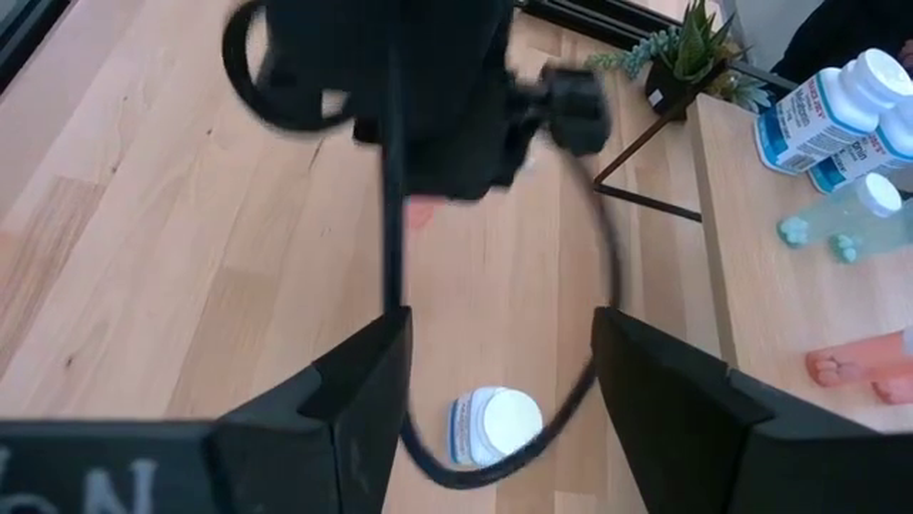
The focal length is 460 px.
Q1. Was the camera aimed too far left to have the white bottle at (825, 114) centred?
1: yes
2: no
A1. 1

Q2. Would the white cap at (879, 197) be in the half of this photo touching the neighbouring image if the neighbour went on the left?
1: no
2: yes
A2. 1

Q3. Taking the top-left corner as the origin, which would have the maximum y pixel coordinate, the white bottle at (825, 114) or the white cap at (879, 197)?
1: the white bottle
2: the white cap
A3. 2

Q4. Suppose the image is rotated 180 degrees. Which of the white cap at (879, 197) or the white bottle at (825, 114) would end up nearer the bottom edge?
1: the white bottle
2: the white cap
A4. 1

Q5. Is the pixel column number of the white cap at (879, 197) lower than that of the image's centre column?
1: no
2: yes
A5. 1

